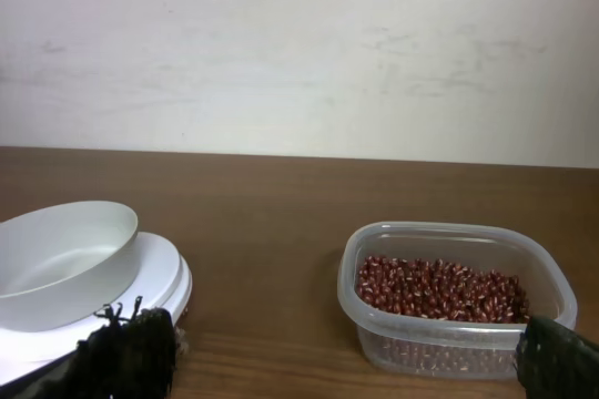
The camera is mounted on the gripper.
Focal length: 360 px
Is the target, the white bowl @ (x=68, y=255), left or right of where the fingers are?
left
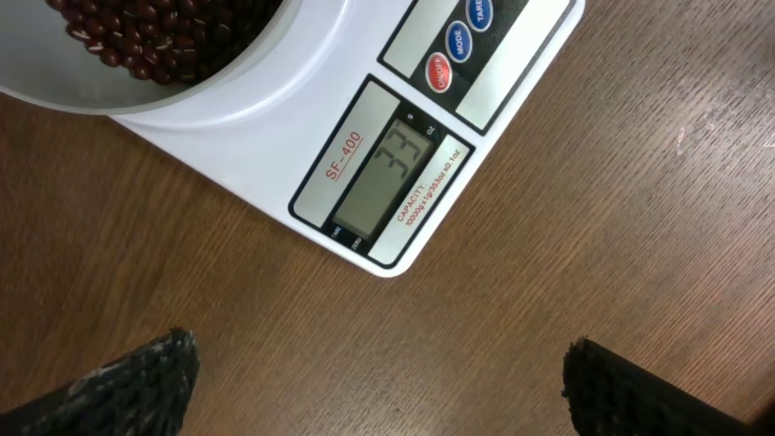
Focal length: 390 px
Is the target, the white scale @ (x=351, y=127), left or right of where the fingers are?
left
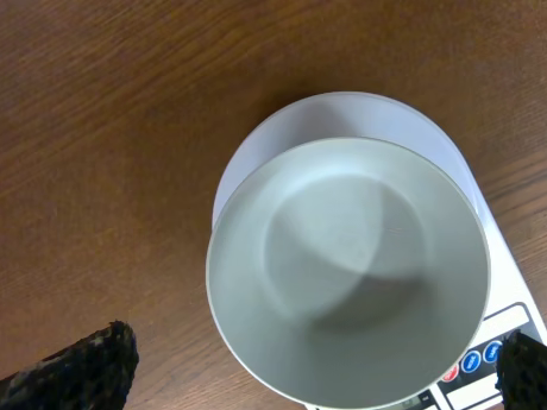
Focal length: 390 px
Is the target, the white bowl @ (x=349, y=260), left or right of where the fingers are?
right
